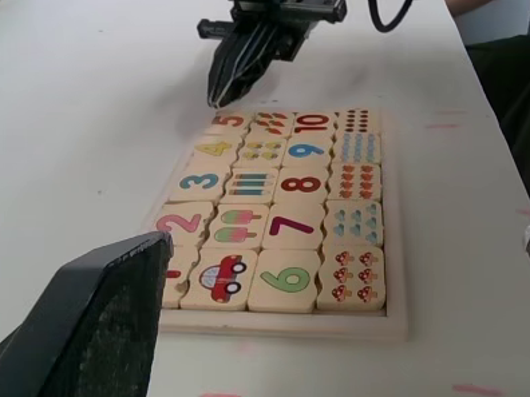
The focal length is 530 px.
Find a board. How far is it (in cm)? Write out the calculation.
Position in the image: (281, 198)
Endpoints: (145, 227), (400, 224)
Span in pixels = sqrt((400 - 145)^2 + (227 - 224)^2) = 255 px
Real span: about 12.6 cm
Depth = focal length * real span / span in pixels = 530 * 12.6 / 255 = 26.2 cm
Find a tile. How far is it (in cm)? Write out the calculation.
Position in the image: (284, 280)
Endpoints: (253, 281), (315, 281)
Span in pixels = 315 - 253 = 62 px
Real span: about 2.6 cm
Depth = focal length * real span / span in pixels = 530 * 2.6 / 62 = 22.2 cm
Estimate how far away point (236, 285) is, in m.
0.23
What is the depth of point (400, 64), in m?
0.44
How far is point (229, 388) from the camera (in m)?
0.19
